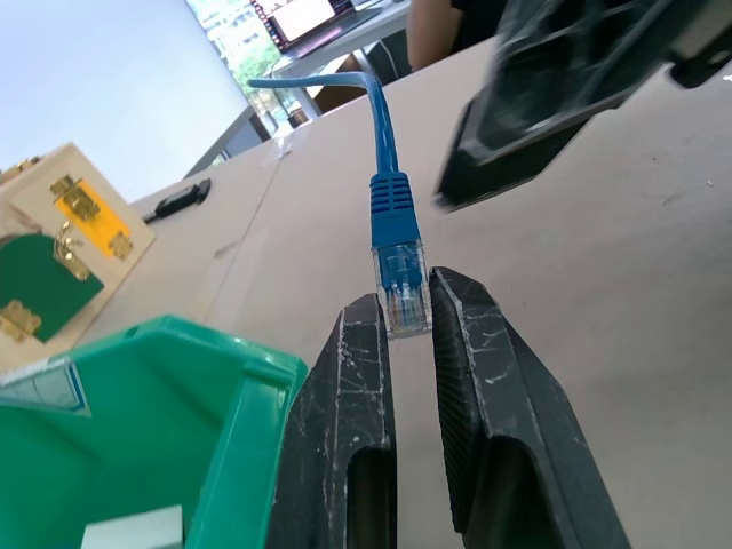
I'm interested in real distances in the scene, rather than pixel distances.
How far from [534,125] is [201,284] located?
1.118 ft

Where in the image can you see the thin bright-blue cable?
[397,253]

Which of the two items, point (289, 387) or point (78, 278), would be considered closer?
point (289, 387)

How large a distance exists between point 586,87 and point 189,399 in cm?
19.6

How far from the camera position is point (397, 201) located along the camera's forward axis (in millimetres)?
107

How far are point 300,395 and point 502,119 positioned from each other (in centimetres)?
6.7

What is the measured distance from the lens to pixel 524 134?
0.295 feet

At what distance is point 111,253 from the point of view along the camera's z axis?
0.466 m

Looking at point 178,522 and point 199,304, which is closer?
point 178,522

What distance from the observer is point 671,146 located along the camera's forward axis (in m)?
0.230

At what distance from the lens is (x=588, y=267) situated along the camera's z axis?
197mm

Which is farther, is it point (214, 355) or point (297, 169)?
point (297, 169)

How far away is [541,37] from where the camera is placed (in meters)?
0.088

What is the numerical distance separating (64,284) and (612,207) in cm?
43.4

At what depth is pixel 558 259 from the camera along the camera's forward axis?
8.19 inches

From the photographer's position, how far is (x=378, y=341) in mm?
73

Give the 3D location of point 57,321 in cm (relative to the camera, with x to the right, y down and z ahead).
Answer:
(-27.3, 4.2, 39.2)

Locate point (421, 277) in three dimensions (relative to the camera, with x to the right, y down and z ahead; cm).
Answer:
(1.2, 0.1, 9.8)
